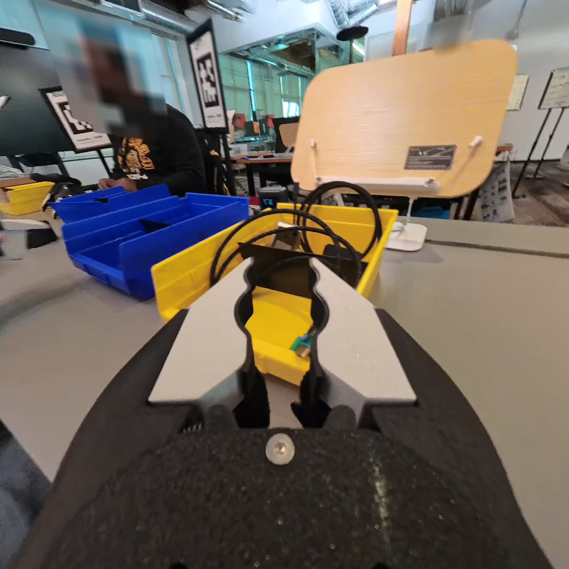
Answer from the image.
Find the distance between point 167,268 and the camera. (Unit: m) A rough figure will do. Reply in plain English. Depth: 0.3 m.
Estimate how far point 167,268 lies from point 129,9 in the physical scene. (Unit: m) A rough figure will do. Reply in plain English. It's about 5.8 m.
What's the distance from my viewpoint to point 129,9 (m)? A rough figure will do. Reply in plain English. Approximately 3.7 m.
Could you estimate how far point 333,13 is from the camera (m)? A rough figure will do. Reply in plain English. It's about 4.2 m away.
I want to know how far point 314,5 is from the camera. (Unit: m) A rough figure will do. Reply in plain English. I'd estimate 3.9 m.
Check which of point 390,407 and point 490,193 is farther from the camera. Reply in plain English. Point 490,193 is farther.
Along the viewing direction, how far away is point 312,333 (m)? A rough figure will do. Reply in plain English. 0.2 m.
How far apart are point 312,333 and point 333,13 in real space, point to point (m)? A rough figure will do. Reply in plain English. The distance is about 6.4 m.
